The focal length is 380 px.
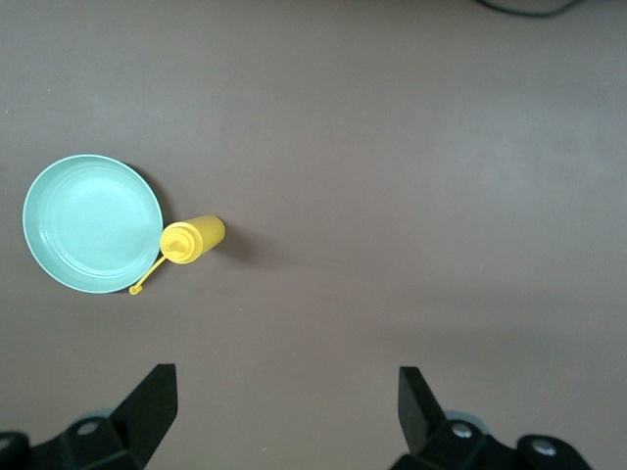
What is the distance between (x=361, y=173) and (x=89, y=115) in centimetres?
39.9

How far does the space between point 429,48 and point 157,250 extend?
18.77 inches

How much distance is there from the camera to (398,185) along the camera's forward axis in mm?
550

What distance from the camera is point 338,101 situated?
0.53m

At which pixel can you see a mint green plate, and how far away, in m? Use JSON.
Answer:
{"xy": [93, 223], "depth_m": 0.552}

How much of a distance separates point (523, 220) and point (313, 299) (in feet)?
1.09

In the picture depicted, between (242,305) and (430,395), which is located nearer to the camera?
(430,395)

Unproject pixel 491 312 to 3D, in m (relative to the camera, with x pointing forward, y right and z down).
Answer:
(0.577, 0.268, 0.117)

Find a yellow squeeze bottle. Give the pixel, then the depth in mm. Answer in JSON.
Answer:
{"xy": [193, 238], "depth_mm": 423}

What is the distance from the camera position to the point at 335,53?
0.53m

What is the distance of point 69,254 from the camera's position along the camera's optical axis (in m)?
0.56

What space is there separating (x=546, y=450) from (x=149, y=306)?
577 millimetres

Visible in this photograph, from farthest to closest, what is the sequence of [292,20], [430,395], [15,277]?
[15,277] > [292,20] > [430,395]

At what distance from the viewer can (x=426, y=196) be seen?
0.55 metres

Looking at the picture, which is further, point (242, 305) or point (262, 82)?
point (242, 305)

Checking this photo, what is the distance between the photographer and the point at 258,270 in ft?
1.86

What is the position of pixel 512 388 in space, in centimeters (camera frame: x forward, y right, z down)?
(59.4, 31.1, 24.0)

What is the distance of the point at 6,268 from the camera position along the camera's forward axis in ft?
1.86

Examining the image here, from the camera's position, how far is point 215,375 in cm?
59.0
